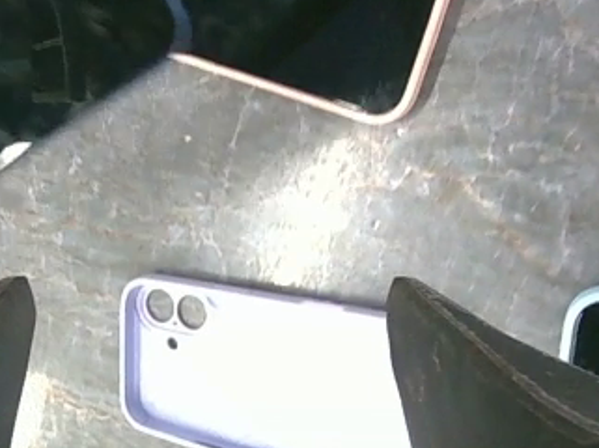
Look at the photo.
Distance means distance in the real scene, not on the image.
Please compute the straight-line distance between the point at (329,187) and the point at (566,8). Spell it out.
Eleven centimetres
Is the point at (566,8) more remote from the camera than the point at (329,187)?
No
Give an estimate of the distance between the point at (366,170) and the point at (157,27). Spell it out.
Fourteen centimetres
